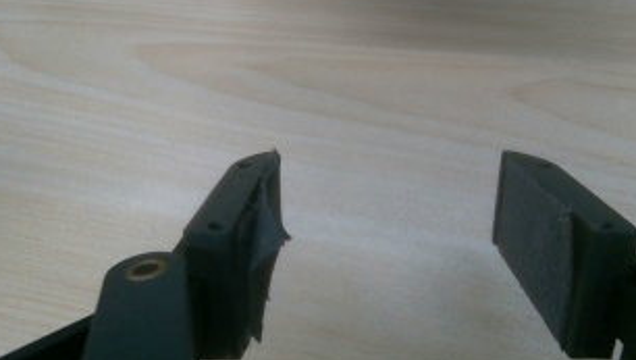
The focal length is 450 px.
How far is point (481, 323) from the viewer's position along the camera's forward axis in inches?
4.85

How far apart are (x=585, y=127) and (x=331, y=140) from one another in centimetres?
8.2

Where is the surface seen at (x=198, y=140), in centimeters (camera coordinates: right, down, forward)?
(-4.2, -1.4, 16.3)

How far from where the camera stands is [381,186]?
143mm

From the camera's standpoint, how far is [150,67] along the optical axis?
180mm

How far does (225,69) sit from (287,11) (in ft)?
0.114

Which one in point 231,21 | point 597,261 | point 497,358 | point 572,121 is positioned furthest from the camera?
point 231,21

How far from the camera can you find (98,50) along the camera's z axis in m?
0.188

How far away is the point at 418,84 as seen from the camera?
6.11 inches

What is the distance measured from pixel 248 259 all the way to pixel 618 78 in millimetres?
137

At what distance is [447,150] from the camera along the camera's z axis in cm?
14.4

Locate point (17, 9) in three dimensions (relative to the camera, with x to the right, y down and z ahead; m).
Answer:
(-0.135, -0.077, 0.207)

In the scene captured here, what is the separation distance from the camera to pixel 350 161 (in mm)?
149

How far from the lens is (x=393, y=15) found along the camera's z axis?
0.553 ft

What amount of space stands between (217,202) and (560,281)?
0.058 m

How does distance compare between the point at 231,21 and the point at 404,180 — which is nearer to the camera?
the point at 404,180

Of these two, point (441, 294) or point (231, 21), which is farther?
point (231, 21)

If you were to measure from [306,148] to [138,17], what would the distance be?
100 millimetres

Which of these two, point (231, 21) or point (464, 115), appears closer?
point (464, 115)

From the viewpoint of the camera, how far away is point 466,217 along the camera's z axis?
13.5 cm

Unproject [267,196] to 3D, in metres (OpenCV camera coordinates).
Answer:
(-0.010, 0.003, 0.092)

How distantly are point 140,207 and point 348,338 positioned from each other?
8.2 centimetres

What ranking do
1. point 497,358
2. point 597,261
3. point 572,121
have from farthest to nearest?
point 572,121, point 497,358, point 597,261
